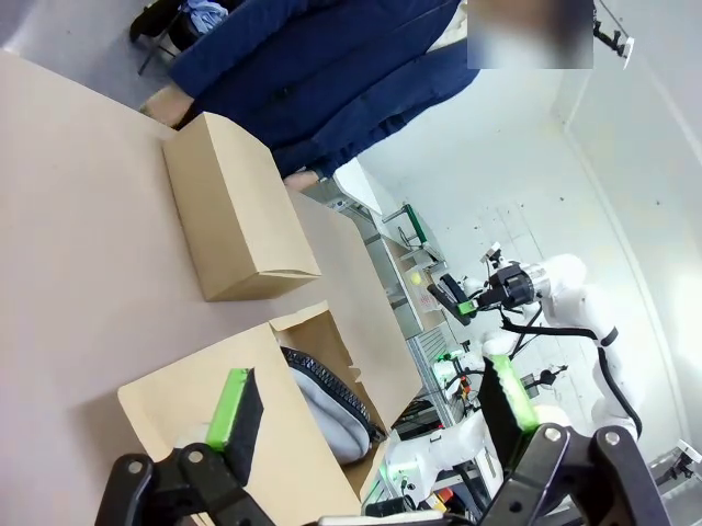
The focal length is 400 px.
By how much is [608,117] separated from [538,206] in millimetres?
1004

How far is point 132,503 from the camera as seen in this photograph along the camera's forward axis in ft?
0.230

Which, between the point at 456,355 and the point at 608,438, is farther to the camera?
the point at 456,355

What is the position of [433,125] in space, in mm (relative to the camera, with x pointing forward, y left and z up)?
(2917, -643, 1116)

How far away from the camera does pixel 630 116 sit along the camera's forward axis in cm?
232.8

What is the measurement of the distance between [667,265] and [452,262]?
6.155 feet

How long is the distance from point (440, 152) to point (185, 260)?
312.6 cm

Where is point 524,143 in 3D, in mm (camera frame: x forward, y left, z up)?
(3249, -1573, 1140)

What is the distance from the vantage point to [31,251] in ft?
0.868

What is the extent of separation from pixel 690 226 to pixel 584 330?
2.383 m

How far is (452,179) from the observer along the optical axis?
3412 mm

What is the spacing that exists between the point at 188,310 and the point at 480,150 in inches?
134.89

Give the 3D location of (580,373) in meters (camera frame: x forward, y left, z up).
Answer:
(2.637, -1.765, -0.803)

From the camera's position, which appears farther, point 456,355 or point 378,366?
point 456,355

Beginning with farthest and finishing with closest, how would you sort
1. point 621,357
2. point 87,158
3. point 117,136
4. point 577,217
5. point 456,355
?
1. point 577,217
2. point 456,355
3. point 621,357
4. point 117,136
5. point 87,158

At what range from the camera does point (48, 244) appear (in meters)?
0.285

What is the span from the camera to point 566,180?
3097mm

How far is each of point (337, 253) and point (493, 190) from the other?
8.870 feet

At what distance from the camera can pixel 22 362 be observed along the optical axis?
22.2cm

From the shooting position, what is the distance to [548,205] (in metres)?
3.122

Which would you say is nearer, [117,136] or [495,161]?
[117,136]

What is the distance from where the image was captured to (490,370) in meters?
0.128

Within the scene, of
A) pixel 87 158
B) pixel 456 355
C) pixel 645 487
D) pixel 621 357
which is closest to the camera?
pixel 645 487
